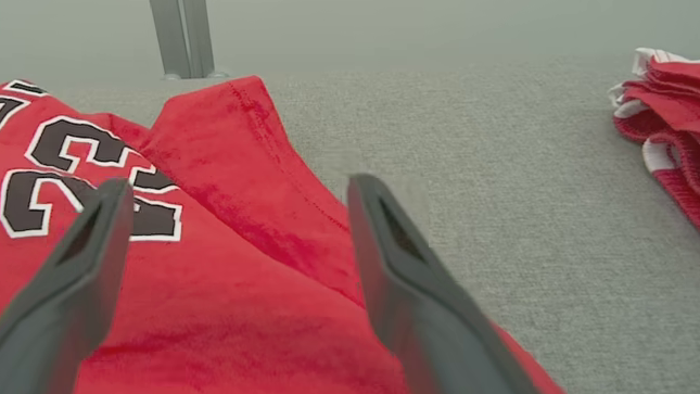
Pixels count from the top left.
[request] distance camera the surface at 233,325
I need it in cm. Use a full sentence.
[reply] The camera sees the surface at 233,325 at a depth of 19.6 centimeters.
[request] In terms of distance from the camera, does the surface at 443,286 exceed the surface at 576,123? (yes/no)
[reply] No
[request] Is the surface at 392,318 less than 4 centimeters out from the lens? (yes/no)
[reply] No
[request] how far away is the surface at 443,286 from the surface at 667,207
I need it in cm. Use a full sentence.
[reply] The actual distance between the surface at 667,207 and the surface at 443,286 is close to 26.4 centimeters.
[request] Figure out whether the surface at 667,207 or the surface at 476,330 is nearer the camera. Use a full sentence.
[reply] Looking at the surface at 476,330 and the surface at 667,207, what sits nearer the lens is the surface at 476,330.
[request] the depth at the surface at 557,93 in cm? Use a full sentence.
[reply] From the lens, the surface at 557,93 is about 40.8 centimeters away.
